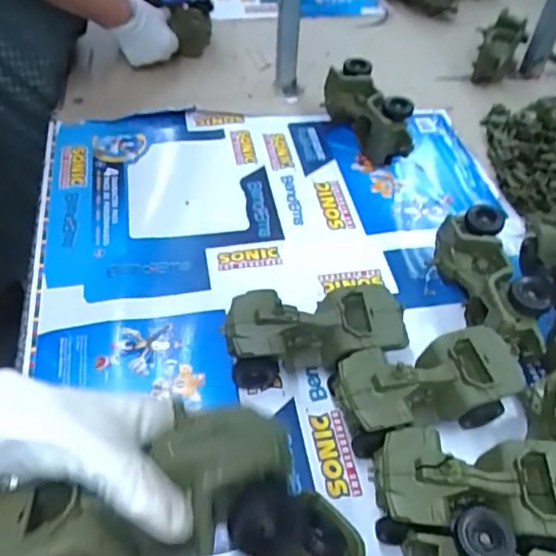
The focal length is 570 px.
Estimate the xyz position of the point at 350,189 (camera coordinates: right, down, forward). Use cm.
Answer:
(10.1, -12.4, 79.3)

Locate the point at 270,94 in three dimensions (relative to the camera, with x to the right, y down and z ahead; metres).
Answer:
(-0.013, -0.304, 0.941)

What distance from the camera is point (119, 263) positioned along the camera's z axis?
0.68 metres

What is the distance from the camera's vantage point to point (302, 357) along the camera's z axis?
59.1 cm

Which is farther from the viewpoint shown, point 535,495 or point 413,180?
point 413,180

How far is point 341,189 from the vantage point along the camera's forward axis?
30.90 inches

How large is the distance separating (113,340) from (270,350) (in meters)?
0.18

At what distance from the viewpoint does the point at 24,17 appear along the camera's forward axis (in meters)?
0.78

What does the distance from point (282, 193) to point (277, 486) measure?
0.52 metres

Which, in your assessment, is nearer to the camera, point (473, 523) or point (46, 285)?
point (473, 523)

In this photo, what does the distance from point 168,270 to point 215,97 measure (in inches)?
15.59

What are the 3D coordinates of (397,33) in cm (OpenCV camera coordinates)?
(24.0, -49.2, 114.8)

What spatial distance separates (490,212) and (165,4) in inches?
26.78

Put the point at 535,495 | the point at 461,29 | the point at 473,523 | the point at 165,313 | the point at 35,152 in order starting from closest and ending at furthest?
the point at 473,523, the point at 535,495, the point at 165,313, the point at 35,152, the point at 461,29

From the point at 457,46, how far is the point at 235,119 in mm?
579

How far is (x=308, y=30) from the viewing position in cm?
110.9

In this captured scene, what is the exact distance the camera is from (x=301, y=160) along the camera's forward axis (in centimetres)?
81.7

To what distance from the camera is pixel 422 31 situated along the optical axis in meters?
1.16

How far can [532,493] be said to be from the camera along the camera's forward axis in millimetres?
487

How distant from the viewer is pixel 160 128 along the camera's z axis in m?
0.86

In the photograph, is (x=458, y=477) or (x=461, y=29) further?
(x=461, y=29)

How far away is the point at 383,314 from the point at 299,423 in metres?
0.14

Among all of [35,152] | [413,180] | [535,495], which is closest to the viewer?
[535,495]
